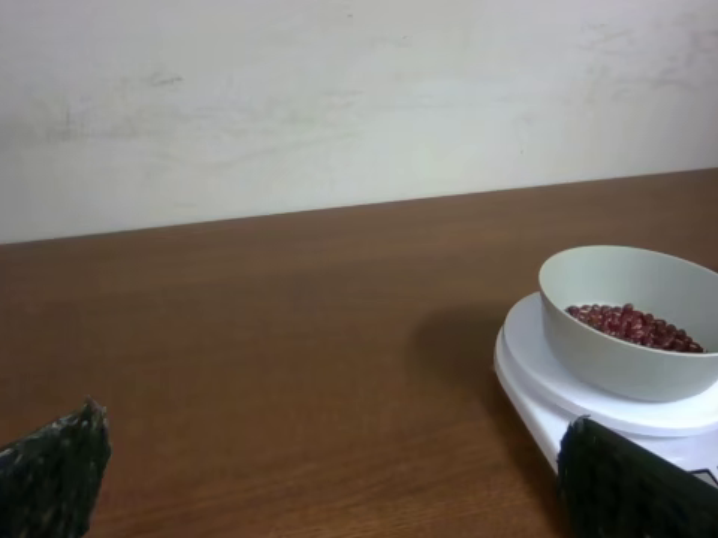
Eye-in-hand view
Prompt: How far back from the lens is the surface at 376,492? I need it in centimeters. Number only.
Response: 28

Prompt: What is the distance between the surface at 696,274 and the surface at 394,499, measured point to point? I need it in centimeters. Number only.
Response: 25

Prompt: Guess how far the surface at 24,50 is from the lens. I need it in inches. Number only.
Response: 19

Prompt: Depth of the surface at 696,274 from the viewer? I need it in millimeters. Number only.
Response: 326

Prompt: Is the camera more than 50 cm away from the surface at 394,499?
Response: No.

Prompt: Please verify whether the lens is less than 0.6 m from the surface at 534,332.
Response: Yes.

